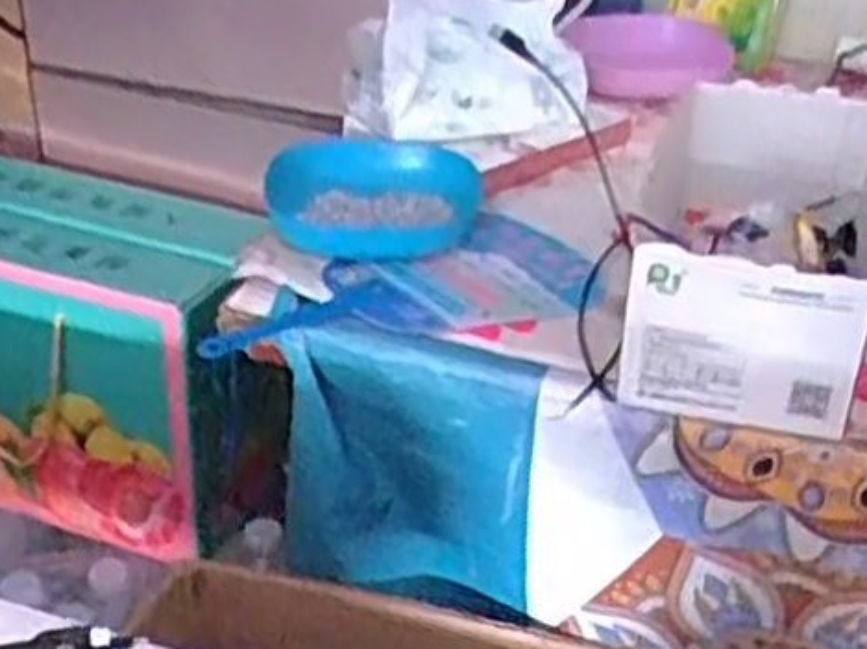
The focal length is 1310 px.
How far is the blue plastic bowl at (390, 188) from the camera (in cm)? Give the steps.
Edge pixels: (263, 199), (483, 199)
Actual size ≈ 14.5 cm
Size in pixels = 483 - 263 = 220 px
Distance from the camera = focal length · actual size / size in pixels = 1310 · 14.5 / 220 = 86.3 cm
